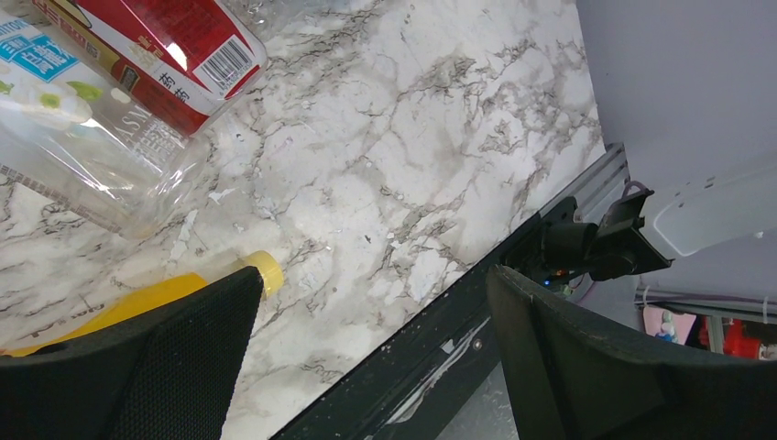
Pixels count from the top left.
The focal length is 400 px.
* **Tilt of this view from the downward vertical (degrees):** 39°
